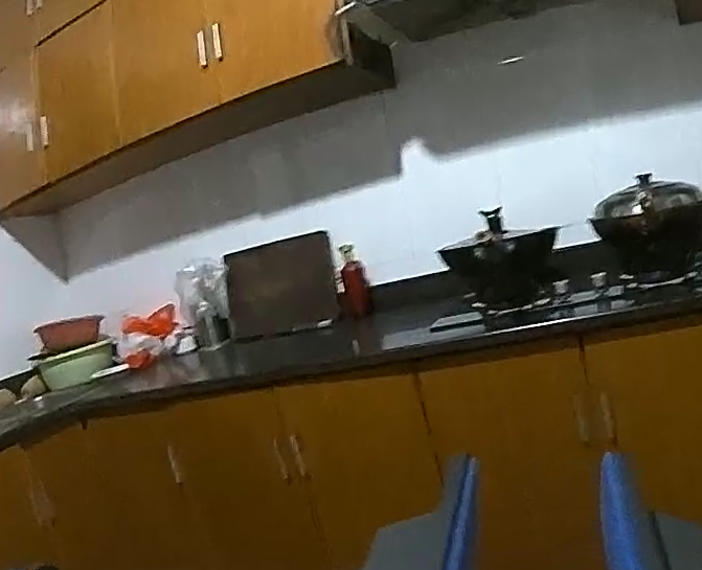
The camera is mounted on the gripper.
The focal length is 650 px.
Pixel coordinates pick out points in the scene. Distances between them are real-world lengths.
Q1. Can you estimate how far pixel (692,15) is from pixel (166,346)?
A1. 6.6 ft

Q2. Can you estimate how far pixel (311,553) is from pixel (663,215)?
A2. 4.0 ft

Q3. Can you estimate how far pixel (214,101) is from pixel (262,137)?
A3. 1.3 ft

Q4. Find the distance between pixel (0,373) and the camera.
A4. 7.2 ft

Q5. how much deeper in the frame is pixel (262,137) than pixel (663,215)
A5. 2.7 ft

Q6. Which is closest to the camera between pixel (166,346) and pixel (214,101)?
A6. pixel (214,101)

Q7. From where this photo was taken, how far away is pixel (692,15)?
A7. 5.0 ft

